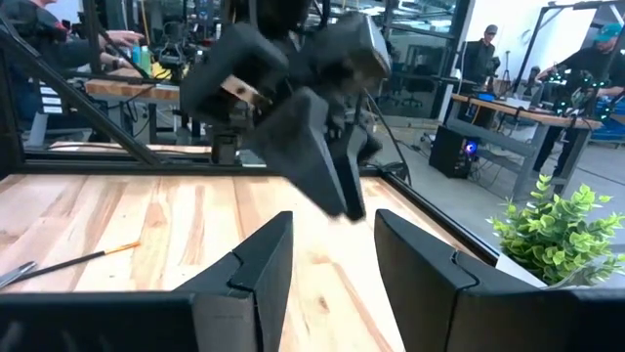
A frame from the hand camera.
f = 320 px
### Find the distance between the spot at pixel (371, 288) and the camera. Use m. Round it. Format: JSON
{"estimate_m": 0.40}

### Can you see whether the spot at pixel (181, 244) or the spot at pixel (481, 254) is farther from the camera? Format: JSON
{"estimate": "spot at pixel (481, 254)"}

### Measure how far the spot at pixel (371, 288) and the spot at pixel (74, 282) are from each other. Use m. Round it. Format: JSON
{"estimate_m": 0.34}

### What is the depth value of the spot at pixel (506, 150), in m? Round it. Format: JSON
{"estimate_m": 3.14}

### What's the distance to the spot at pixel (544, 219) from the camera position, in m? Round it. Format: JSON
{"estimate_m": 0.33}

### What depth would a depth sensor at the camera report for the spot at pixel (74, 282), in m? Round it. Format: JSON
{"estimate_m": 0.34}

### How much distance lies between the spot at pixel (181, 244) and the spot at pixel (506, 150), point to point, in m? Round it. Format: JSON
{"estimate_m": 3.46}

